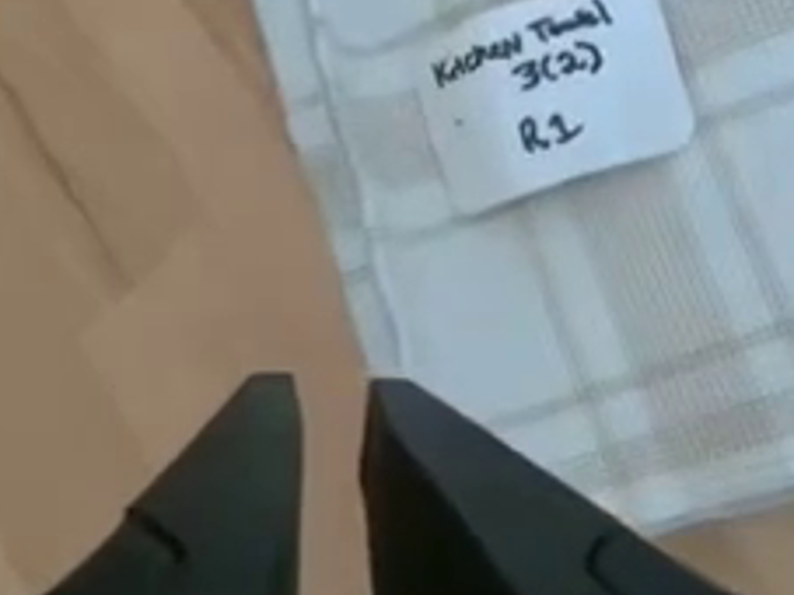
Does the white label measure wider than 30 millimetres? Yes
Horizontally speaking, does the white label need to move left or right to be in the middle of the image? Left
